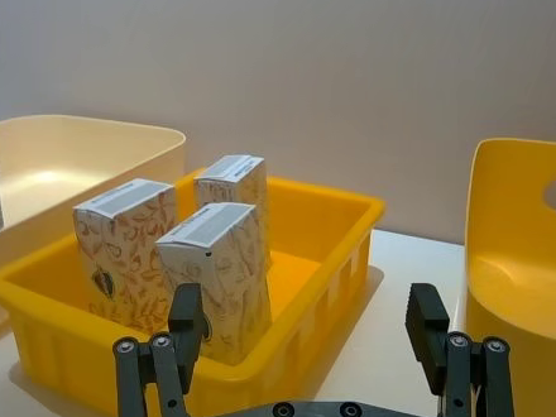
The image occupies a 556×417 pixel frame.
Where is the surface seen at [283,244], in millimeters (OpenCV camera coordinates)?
(5, 33, 462)

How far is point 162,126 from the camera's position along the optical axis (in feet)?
1.935

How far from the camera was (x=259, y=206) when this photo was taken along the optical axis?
1.299ft

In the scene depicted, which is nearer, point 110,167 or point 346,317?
point 346,317

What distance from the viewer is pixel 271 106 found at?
52.6 centimetres

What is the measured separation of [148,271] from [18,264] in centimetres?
7.9

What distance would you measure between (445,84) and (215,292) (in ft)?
1.007

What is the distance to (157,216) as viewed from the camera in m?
0.329

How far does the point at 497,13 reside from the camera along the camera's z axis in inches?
16.34

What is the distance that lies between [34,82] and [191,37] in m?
0.252

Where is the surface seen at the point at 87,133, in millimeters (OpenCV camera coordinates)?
(-235, -93, 610)

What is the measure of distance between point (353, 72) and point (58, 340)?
349 millimetres

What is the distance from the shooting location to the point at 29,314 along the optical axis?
0.855 ft

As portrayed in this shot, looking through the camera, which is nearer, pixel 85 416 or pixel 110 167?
pixel 85 416

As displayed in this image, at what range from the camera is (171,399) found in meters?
0.138

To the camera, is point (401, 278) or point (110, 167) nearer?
point (401, 278)

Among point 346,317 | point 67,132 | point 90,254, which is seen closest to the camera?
point 90,254

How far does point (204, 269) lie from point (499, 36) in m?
0.331

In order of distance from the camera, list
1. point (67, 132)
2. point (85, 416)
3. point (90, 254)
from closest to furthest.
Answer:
point (85, 416), point (90, 254), point (67, 132)

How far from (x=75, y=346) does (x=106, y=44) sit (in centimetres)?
42.1

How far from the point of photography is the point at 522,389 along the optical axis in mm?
190

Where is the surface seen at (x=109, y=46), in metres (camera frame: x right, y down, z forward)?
(-0.198, -0.191, 0.578)

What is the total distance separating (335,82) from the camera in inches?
19.28
